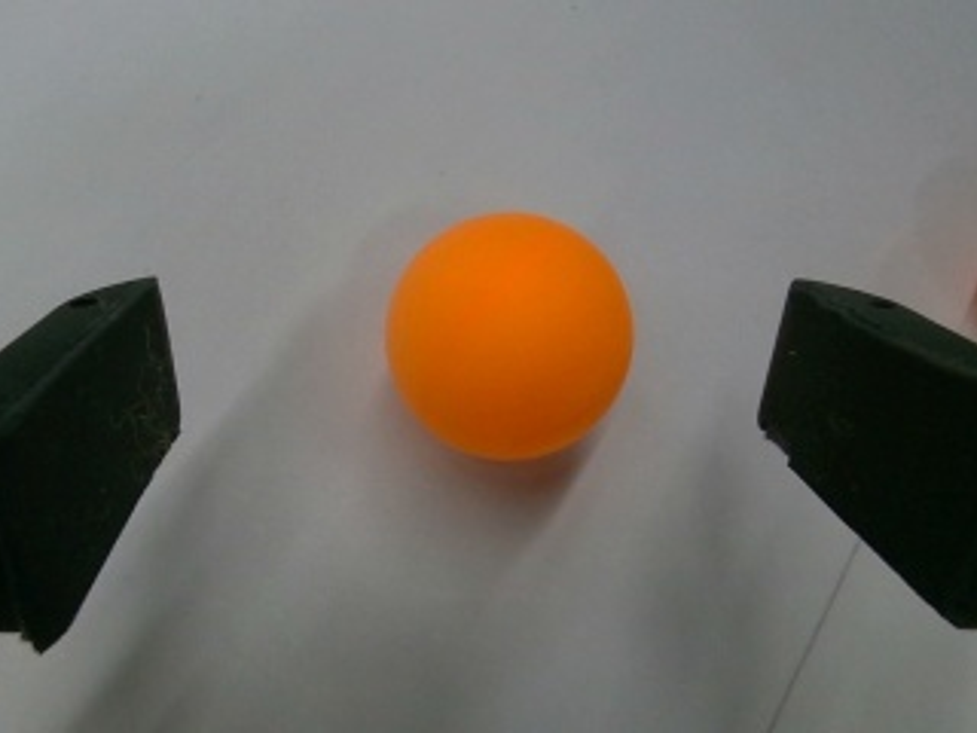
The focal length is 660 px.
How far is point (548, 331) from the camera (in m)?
0.09
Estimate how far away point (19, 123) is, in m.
0.14
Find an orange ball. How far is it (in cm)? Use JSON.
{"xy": [511, 325], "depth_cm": 9.1}
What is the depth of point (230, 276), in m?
0.13
